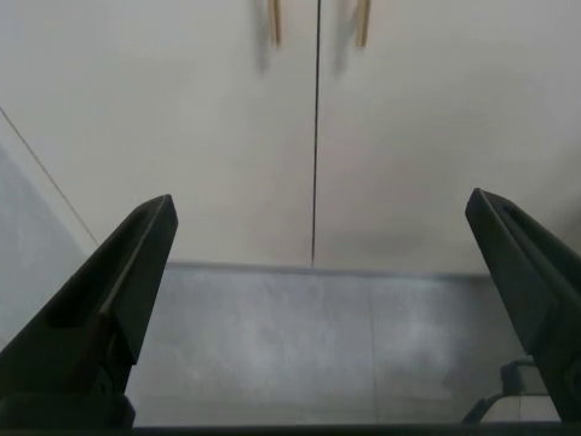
(1) So how much further back is the point at 277,308 than the point at 107,227, then? Report lengths in inches. Answer in JSON.
Solution: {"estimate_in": 5.5}
(2) Let me know the depth of the point at 295,70. Report lengths in inches. Answer in JSON.
Solution: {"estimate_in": 16.4}
(3) Depth to the point at 324,33, please. Report lengths in inches. Answer in JSON.
Solution: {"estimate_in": 15.1}
(4) How much distance separates the camera from the point at 431,177? Report lengths in inches. Answer in JSON.
Solution: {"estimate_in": 20.9}
(5) If I drew a straight line from the point at 324,33 to the point at 107,227, how long would it be? Report lengths in inches. Answer in JSON.
Solution: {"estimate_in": 18.4}
